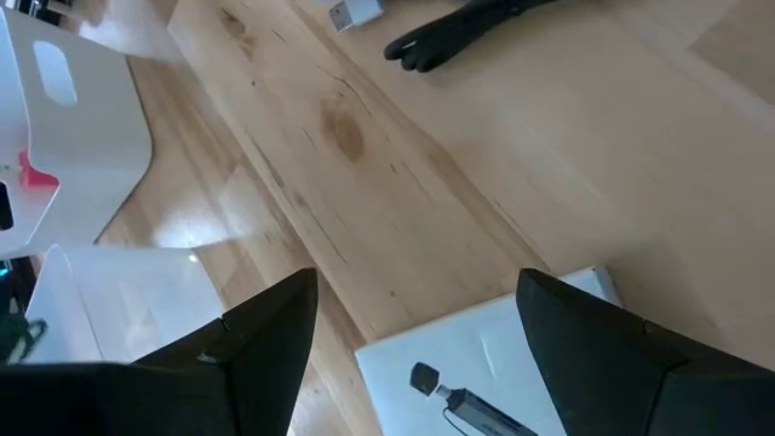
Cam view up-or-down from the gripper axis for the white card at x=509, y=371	down
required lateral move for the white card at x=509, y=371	right
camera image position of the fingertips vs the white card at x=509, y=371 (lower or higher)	higher
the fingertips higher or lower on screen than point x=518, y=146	lower
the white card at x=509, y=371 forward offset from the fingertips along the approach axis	2.5 cm
